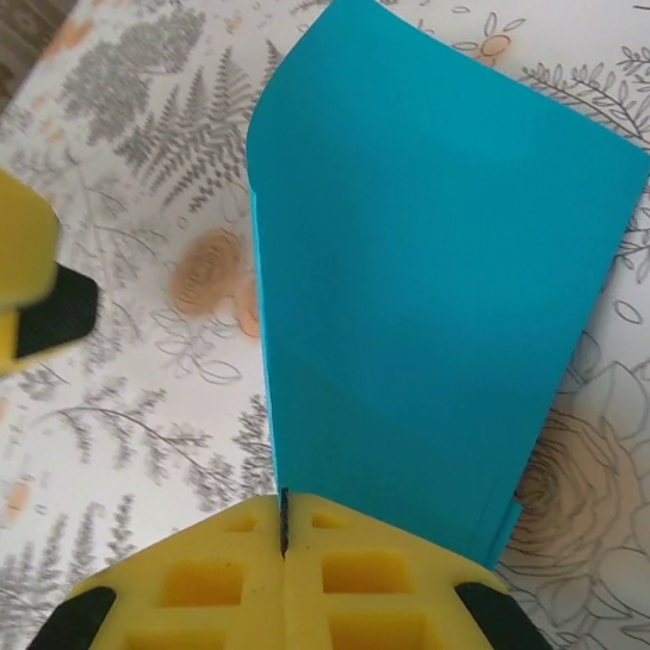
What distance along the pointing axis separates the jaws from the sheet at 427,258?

Around 50 millimeters

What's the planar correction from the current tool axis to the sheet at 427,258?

Right: 34 millimeters, then up: 30 millimeters

